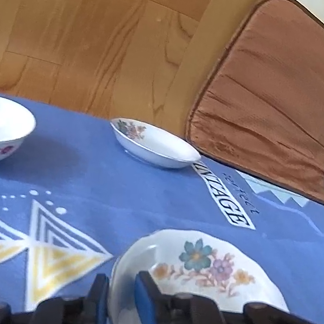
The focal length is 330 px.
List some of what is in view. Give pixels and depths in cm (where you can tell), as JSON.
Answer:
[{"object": "blue cloth", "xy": [75, 192], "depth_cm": 25.8}, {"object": "small flowered dish", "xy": [155, 143]}, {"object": "brown cushion", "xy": [276, 98], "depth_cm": 57.0}]

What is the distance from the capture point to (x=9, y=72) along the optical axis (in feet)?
1.446

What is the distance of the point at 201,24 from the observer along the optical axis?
1.646 ft

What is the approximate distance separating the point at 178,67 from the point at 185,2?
0.358 feet

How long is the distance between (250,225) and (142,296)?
0.244 meters

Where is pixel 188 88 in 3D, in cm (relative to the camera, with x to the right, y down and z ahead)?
(4.5, -12.4, 55.1)

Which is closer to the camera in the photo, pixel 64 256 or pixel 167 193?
pixel 64 256

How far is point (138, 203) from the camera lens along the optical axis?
285mm

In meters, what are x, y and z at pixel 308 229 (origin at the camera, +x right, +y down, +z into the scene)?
(0.193, 0.082, 0.399)

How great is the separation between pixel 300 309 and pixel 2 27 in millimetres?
515

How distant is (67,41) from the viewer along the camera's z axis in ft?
1.536

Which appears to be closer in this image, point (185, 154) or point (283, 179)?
point (185, 154)

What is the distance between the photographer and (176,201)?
320mm

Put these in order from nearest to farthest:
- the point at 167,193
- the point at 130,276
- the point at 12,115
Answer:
the point at 130,276 → the point at 12,115 → the point at 167,193

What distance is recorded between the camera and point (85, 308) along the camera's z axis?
94 mm

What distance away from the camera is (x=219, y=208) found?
0.351 metres

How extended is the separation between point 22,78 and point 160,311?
43.7 centimetres

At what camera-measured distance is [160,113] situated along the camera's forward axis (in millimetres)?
545
